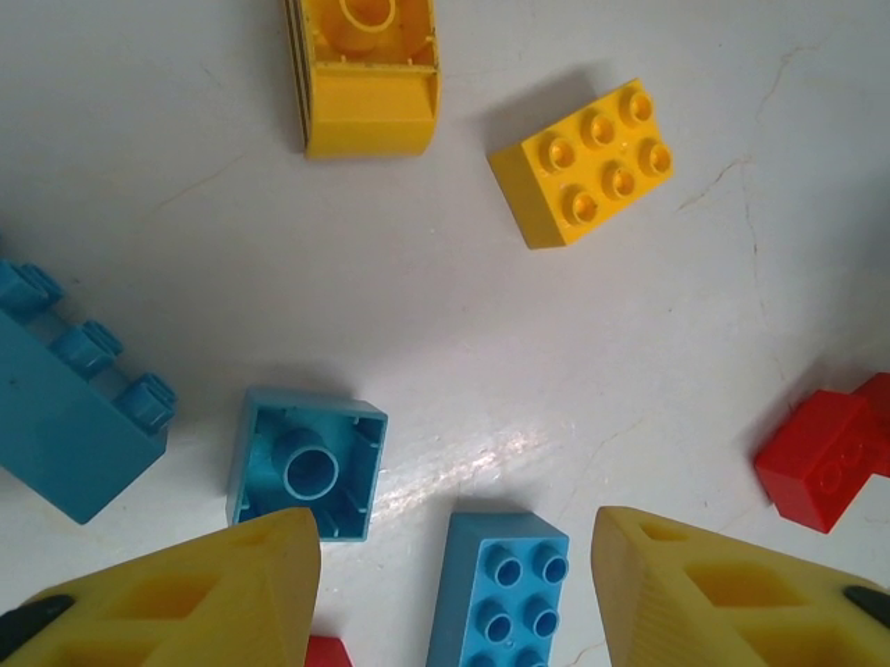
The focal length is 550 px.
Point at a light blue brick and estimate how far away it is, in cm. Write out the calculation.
Position in the image: (498, 591)
Opposite edges: (439, 582), (560, 602)
Span in the image = √((560 - 439)² + (602 - 582)²) = 123 px
True span ≈ 3.7 cm
Depth = focal length · true span / span in the image = 550 · 3.7 / 123 = 16.5 cm
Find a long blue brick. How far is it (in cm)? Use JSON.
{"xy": [71, 402], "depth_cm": 9.7}
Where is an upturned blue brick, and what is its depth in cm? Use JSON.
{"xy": [305, 464], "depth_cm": 13.1}
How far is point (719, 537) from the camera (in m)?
0.077
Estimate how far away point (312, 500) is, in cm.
13.3
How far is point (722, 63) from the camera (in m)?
0.201
